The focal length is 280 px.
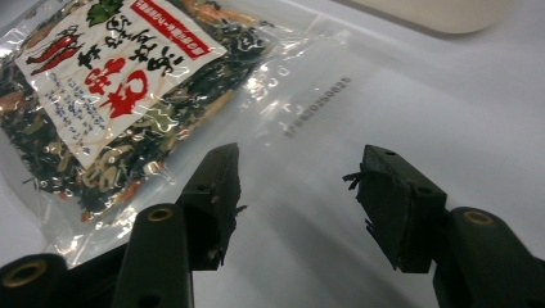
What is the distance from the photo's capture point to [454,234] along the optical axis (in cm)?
6.3

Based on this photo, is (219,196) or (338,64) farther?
(338,64)

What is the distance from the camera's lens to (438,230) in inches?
2.76

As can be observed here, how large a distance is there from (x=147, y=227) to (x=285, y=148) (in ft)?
0.280

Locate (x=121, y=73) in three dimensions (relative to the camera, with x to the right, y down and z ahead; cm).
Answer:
(-9.4, -5.0, 17.3)

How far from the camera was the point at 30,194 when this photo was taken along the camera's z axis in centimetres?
15.5

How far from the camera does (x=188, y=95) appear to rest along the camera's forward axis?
15.6 centimetres

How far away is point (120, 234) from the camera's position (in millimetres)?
135

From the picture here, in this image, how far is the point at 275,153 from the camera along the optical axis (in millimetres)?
139

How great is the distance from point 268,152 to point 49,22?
0.223m

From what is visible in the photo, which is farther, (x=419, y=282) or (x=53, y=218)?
(x=53, y=218)

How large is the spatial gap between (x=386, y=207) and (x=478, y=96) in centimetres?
9.3

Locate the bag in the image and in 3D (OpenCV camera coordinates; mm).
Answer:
(108, 82), at (-102, -44, 173)

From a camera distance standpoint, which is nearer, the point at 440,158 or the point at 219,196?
the point at 219,196

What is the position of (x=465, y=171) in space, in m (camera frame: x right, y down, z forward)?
(0.084, 0.008, 0.120)

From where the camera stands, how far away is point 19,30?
230mm

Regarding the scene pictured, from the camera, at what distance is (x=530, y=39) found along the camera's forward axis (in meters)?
0.140

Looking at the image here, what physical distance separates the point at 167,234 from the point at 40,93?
193 millimetres
